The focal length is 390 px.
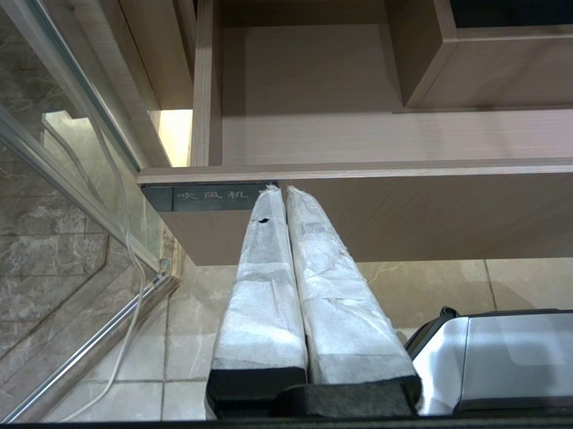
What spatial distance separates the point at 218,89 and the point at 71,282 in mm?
408

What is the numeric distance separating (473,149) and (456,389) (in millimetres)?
286

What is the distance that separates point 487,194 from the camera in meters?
0.32

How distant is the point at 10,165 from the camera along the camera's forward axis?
2.227 feet

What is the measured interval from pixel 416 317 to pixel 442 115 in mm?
348

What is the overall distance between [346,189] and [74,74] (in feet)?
0.91

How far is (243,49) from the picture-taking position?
21.32 inches

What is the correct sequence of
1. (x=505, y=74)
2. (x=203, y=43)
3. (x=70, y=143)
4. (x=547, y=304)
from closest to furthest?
(x=70, y=143), (x=203, y=43), (x=505, y=74), (x=547, y=304)

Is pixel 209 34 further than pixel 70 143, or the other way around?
pixel 209 34

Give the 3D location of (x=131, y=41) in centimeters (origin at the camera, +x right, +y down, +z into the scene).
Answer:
(-17.8, -19.8, 43.0)

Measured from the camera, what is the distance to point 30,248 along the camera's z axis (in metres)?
0.62

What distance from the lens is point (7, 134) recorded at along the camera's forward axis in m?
0.25

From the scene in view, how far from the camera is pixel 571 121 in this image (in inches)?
21.31

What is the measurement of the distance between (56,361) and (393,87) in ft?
2.07

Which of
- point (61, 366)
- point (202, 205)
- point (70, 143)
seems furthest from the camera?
point (61, 366)

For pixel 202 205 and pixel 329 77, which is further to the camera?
pixel 329 77

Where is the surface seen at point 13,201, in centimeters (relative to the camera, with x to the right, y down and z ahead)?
(-49.3, -2.4, 65.4)

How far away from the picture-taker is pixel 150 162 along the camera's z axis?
1.923 feet

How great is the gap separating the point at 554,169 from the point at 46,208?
28.30 inches

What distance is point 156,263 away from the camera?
59.6 cm

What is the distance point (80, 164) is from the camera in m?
0.36

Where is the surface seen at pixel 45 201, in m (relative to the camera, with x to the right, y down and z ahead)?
(-0.436, -0.023, 0.662)

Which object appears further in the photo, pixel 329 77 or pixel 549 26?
pixel 329 77
